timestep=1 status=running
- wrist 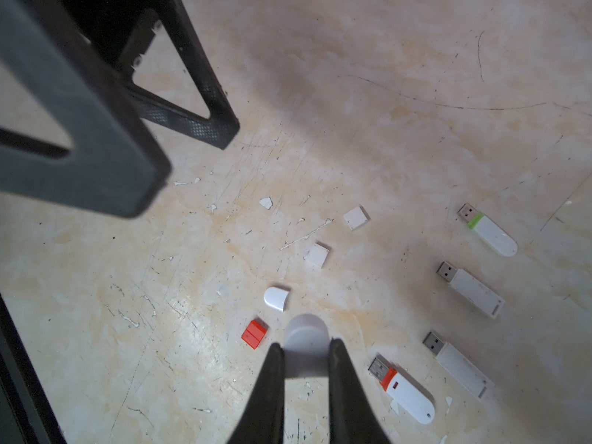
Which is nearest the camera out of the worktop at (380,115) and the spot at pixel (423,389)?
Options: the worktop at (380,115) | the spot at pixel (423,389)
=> the spot at pixel (423,389)
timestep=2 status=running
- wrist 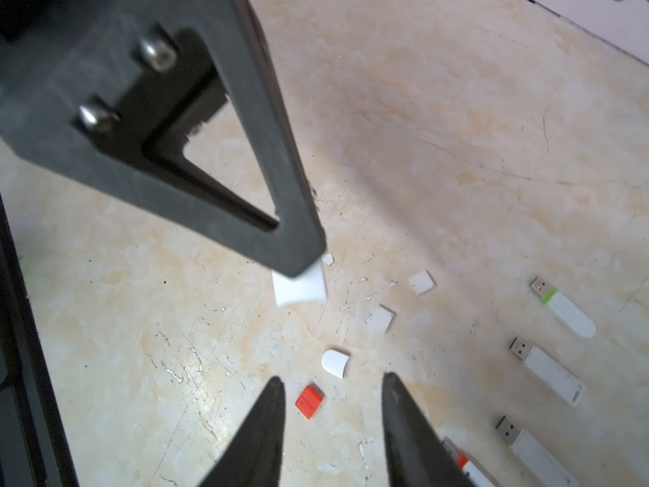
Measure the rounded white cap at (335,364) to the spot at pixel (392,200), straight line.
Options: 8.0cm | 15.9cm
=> 15.9cm
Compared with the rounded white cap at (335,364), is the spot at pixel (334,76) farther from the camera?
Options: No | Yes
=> Yes
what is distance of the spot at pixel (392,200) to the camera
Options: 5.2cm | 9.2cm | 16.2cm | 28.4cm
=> 28.4cm
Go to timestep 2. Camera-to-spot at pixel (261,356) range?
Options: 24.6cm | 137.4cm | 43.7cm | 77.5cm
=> 24.6cm
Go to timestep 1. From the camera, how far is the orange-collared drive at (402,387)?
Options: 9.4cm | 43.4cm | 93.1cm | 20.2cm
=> 20.2cm
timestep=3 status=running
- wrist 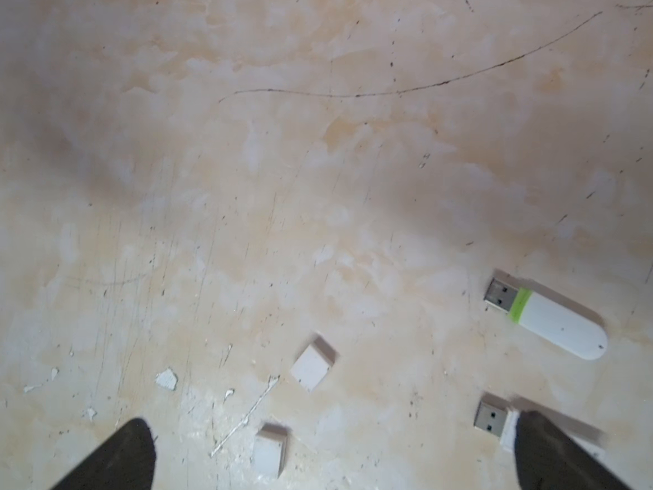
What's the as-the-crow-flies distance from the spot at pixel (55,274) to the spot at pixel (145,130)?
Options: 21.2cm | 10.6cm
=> 10.6cm
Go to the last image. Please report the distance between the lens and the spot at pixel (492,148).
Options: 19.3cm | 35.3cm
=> 19.3cm
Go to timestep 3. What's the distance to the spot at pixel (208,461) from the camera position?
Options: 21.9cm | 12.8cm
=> 21.9cm
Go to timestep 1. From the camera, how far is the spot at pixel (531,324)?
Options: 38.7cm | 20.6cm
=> 20.6cm
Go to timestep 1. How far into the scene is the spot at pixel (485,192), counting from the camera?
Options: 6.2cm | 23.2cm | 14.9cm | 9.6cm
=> 23.2cm
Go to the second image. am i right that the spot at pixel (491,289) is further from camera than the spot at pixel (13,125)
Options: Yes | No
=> Yes
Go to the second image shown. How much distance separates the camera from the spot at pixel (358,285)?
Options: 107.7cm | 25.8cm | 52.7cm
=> 25.8cm
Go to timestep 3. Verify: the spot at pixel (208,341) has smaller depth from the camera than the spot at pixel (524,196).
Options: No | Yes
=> No
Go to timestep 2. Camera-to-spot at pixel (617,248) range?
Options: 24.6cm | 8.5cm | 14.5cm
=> 24.6cm
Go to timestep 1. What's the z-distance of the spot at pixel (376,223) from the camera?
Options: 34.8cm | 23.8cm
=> 23.8cm
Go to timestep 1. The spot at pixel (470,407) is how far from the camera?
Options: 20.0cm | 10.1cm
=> 20.0cm
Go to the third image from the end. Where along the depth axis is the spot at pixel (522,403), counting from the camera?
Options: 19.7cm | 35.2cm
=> 19.7cm
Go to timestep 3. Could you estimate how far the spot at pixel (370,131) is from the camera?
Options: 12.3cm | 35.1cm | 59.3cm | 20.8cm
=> 20.8cm
